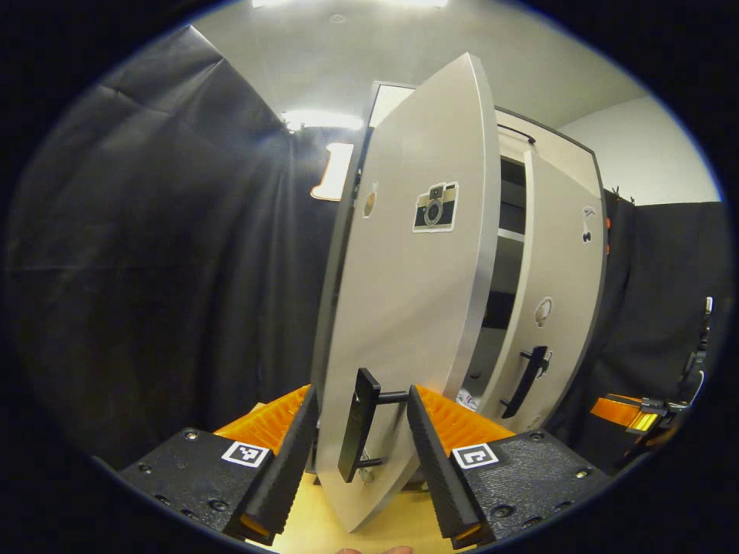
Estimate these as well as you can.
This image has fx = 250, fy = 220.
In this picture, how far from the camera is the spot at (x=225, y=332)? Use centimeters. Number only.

59.2

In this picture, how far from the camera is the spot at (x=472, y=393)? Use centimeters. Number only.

56.8

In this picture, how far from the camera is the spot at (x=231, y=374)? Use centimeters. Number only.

58.4

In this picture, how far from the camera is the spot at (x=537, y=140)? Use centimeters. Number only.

32.8

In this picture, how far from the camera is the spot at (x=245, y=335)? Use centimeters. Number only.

65.0

